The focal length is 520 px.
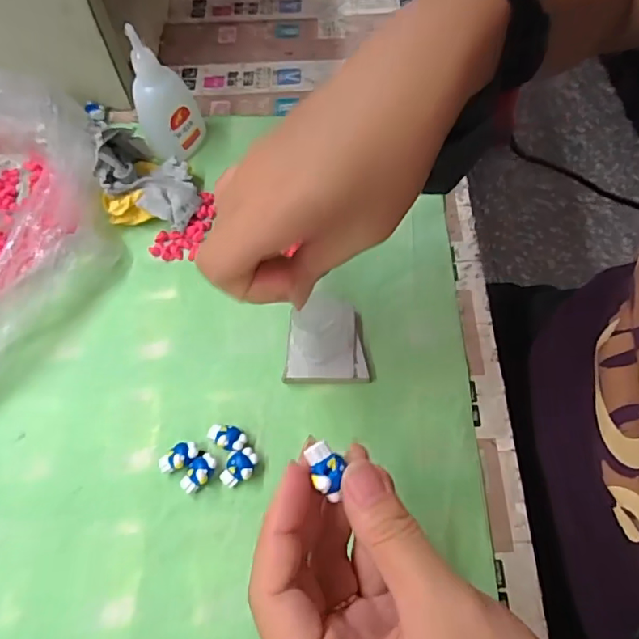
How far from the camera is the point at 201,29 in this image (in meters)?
0.468

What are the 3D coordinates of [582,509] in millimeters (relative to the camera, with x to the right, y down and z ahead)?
(166, 120, 330)

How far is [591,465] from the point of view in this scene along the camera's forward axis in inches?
13.38

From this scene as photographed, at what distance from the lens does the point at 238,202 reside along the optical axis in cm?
21.0

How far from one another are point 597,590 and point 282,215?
0.280 metres

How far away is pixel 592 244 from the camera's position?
3.807 feet

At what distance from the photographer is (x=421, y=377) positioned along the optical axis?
309mm

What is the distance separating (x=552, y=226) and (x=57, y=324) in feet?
3.646

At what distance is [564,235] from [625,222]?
144 mm

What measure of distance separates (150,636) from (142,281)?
206mm

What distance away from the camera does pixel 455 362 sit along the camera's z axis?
31.3 cm

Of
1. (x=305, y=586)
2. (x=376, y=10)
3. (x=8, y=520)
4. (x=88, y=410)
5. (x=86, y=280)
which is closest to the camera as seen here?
(x=305, y=586)

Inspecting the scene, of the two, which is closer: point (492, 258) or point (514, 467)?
point (514, 467)

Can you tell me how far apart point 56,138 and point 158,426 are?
8.53 inches

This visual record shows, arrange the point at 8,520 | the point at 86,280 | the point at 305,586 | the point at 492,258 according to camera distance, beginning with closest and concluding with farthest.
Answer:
the point at 305,586
the point at 8,520
the point at 86,280
the point at 492,258

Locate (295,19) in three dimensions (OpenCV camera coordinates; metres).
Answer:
(-0.021, -0.270, 0.470)

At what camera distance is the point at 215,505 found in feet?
0.919

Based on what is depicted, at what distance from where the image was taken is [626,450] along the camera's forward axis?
23.3cm

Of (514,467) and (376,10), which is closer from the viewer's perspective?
(514,467)

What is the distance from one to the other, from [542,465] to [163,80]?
0.367 meters

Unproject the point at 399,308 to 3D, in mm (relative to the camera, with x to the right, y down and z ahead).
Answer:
(51, -7, 329)

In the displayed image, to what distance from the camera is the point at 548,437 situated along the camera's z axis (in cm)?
36.2

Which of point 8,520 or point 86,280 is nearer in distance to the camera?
point 8,520
